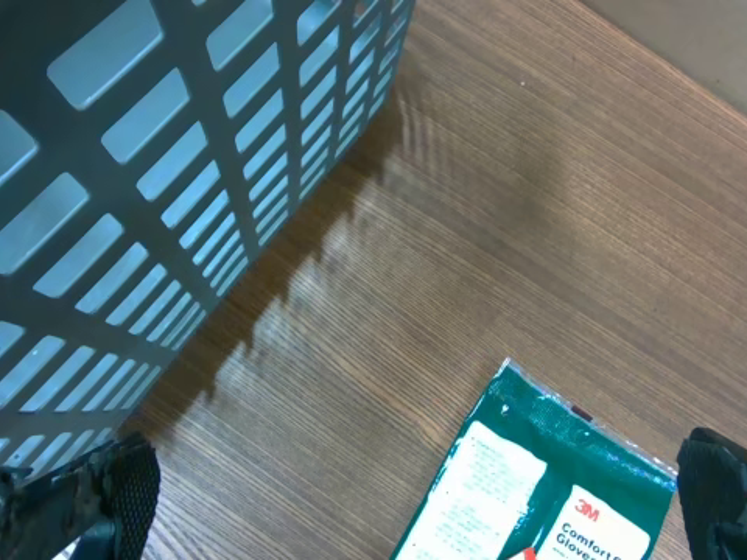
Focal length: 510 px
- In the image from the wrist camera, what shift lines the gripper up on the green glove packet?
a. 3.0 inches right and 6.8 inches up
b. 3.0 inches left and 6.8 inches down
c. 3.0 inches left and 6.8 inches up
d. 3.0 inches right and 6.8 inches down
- d
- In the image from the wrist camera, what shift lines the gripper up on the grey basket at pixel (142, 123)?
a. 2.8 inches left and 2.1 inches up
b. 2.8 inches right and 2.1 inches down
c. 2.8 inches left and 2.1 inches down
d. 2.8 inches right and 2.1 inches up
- a
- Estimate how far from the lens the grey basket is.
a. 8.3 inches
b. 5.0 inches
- b
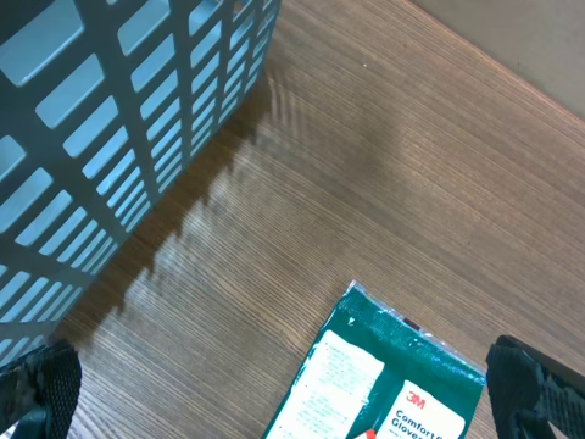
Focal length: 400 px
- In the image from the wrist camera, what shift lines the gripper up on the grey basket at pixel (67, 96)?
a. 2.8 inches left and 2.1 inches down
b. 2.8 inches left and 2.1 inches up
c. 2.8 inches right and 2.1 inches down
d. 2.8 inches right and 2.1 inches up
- b
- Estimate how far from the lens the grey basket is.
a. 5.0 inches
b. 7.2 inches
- a
